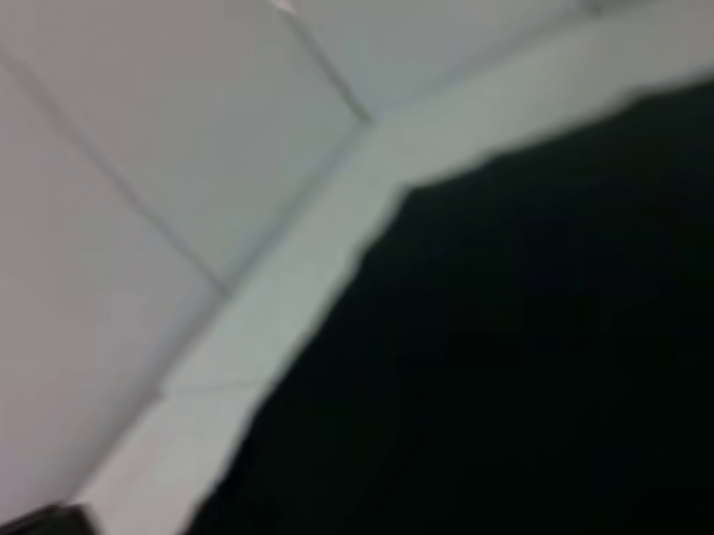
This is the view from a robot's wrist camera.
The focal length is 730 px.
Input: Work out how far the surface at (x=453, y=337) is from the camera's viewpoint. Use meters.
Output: Along the camera's viewing axis, the surface at (x=453, y=337) is 0.57 meters out.
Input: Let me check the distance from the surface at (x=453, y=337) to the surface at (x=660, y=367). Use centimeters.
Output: The straight-line distance between the surface at (x=453, y=337) and the surface at (x=660, y=367) is 19 centimeters.
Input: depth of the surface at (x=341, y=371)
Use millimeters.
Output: The distance from the camera to the surface at (x=341, y=371) is 644 millimeters.
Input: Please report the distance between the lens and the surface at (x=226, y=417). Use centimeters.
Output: The surface at (x=226, y=417) appears at a camera distance of 74 centimeters.
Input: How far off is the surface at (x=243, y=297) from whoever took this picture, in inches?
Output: Seen from the camera, the surface at (x=243, y=297) lies at a depth of 40 inches.
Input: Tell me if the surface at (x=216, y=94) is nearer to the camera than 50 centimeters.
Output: No
